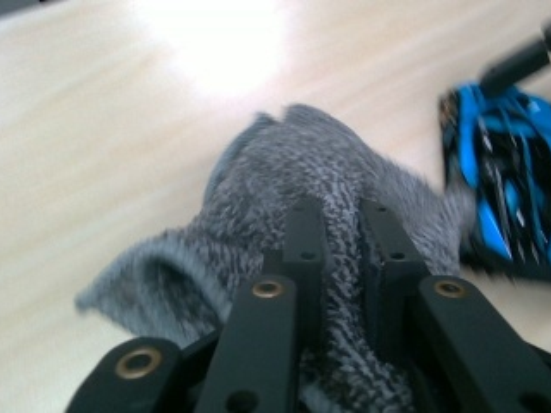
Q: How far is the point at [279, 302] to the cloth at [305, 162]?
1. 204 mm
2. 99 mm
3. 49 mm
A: 2
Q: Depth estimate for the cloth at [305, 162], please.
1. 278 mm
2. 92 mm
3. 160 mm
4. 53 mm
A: 3
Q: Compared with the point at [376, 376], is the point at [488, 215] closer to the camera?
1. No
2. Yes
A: 1
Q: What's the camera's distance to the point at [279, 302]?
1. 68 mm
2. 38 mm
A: 1
